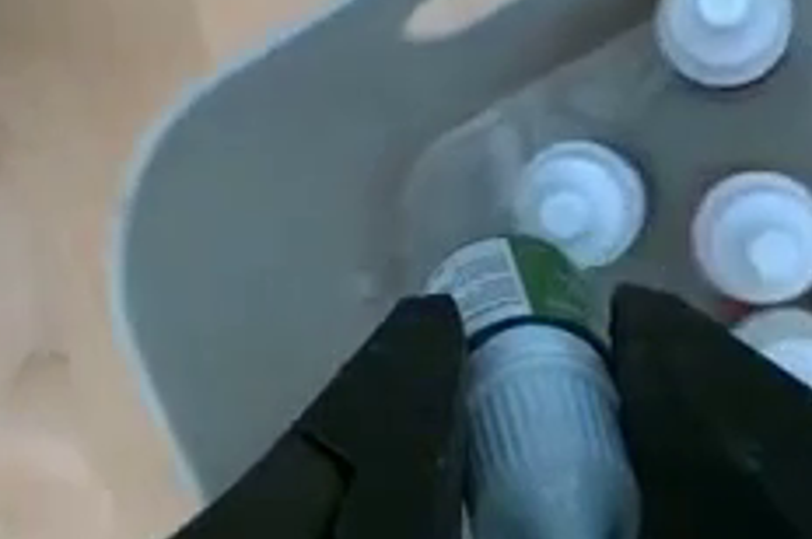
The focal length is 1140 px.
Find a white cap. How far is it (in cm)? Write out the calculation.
Position in the image: (757, 218)
Edges: (763, 173), (763, 302)
Size in pixels = 302 - 173 = 129 px
Actual size: about 1.7 cm
Distance = focal length * actual size / size in pixels = 1140 * 1.7 / 129 = 15.0 cm
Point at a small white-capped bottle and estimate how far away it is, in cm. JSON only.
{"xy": [799, 337], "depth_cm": 14.3}
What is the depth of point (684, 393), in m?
0.081
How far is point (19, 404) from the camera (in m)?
0.213
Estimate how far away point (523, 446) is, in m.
0.088
